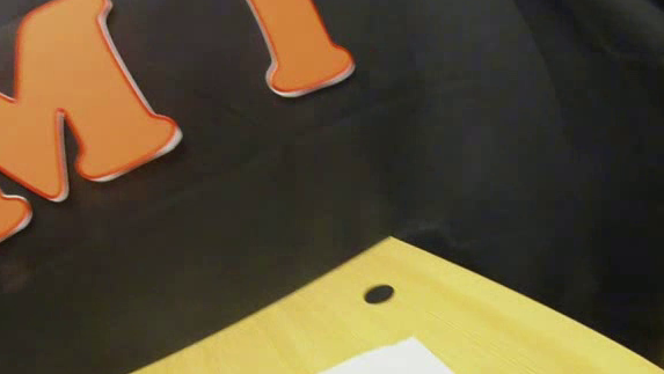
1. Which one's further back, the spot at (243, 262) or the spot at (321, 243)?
spot at (321, 243)
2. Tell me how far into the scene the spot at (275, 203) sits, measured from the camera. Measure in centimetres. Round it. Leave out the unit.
60
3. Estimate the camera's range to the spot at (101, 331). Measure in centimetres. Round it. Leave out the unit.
47
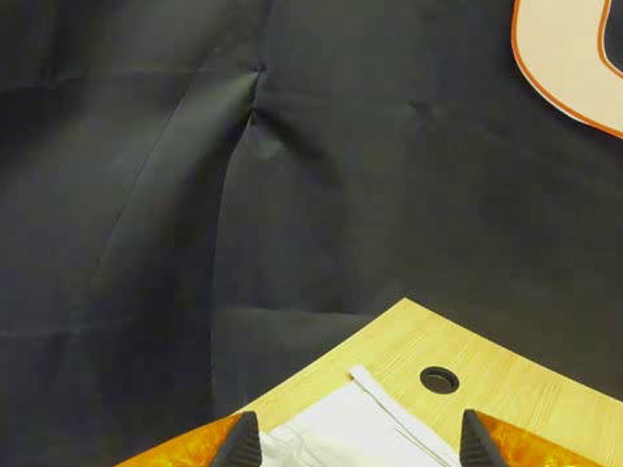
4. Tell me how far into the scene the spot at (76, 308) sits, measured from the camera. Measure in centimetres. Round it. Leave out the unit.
52
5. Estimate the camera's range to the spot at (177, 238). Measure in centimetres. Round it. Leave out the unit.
54
